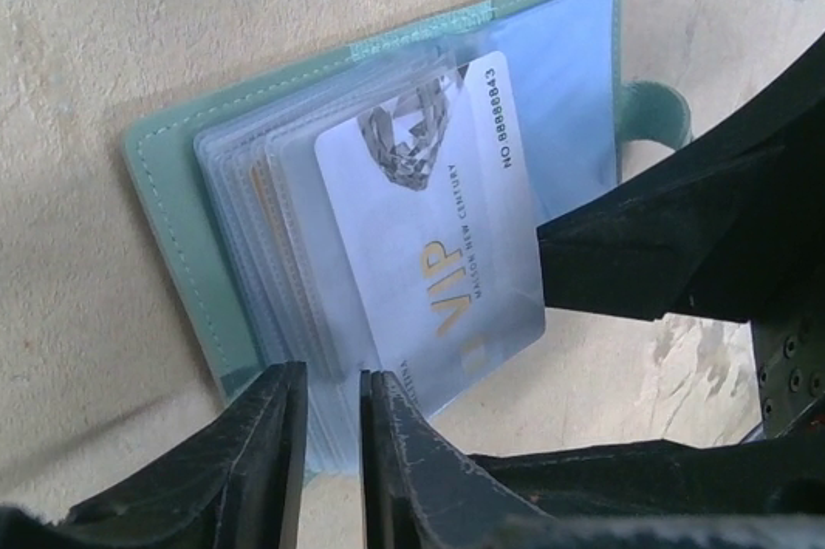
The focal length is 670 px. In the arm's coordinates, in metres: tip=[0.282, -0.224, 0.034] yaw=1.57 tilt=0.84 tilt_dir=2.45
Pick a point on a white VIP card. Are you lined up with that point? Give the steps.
White VIP card: pixel (423, 161)
Spot straight below the gripper: (311, 366)
Offset right in the picture ≈ 0.026 m
Offset up in the picture ≈ 0.047 m
Picture right, in the arm's axes = (cos(yaw), sin(yaw)) = (cos(1.57), sin(1.57)) = (0.001, 1.000)
Picture up, in the arm's axes = (-sin(yaw), cos(yaw)) = (-1.000, 0.001)
Move = offset right × picture right + offset up × picture up = 0.026 × (0.001, 1.000) + 0.047 × (-1.000, 0.001) = (-0.047, 0.026) m
Target = tip + move = (0.282, -0.224) + (-0.047, 0.026) = (0.235, -0.198) m
Length of the move = √((-0.047)² + 0.026²) = 0.054 m
Lined up (within 0.02 m)? 0.054 ≥ 0.02, so no
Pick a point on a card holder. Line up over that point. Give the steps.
Card holder: pixel (650, 112)
Spot straight below the gripper: (311, 366)
Offset right in the picture ≈ 0.144 m
Offset up in the picture ≈ 0.059 m
Picture right, in the arm's axes = (cos(yaw), sin(yaw)) = (cos(1.57), sin(1.57)) = (0.001, 1.000)
Picture up, in the arm's axes = (-sin(yaw), cos(yaw)) = (-1.000, 0.001)
Move = offset right × picture right + offset up × picture up = 0.144 × (0.001, 1.000) + 0.059 × (-1.000, 0.001) = (-0.059, 0.144) m
Target = tip + move = (0.282, -0.224) + (-0.059, 0.144) = (0.223, -0.080) m
Length of the move = √((-0.059)² + 0.144²) = 0.156 m
Lined up before the move (within 0.02 m)? 0.156 ≥ 0.02, so no
